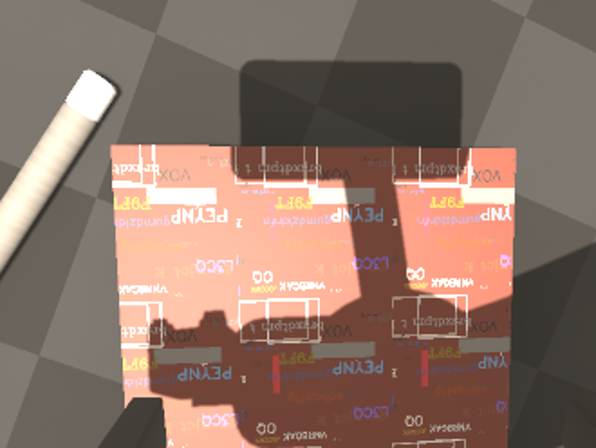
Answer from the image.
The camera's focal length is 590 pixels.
How far does the camera sit from the marker at column 2, row 233?
The camera is separated from the marker at column 2, row 233 by 201 mm.
How far does the camera sit from the spot at pixel column 8, row 172?
The camera is separated from the spot at pixel column 8, row 172 by 212 mm.
How far does the camera sit from the book at column 316, row 412?
The camera is separated from the book at column 316, row 412 by 198 mm.
How far does the camera sit from the spot at pixel column 338, row 156?
The camera is separated from the spot at pixel column 338, row 156 by 200 mm.
How far does the camera sit from the spot at pixel column 479, row 138?
The camera is separated from the spot at pixel column 479, row 138 by 225 mm.
How far does the camera sit from the spot at pixel column 499, row 2?
The camera is separated from the spot at pixel column 499, row 2 by 227 mm.
